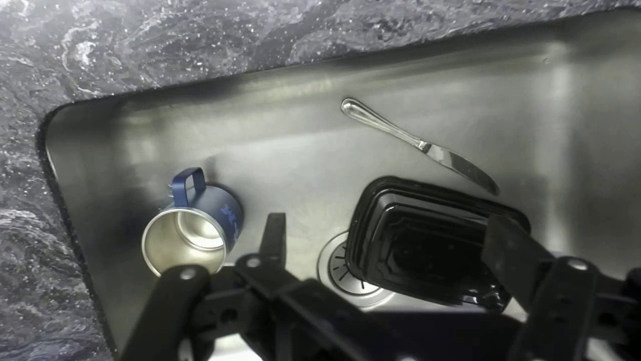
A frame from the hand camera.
1. So how far away from us is the surface at (156,204) in this picture, in millimetres? Digits only.
469
2. What's the straight distance from the surface at (543,212) over to the black container at (430,240), in millimetres? Digits only.
153
3. How far off is the black container at (430,240) from whoever took this picture, in millimetres? Digits only.
427
4. distance the sink at (300,146) and the blue cup at (198,226)
I need it in millimetres. Digits only.
168
5. Which is closer: the surface at (342,231), the surface at (364,62)?
surface at (364,62)
